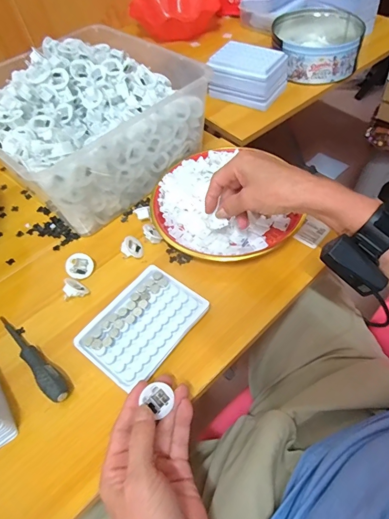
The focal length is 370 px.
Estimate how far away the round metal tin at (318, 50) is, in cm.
77.3
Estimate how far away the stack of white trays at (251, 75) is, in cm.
73.0
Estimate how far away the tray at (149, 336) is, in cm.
43.9
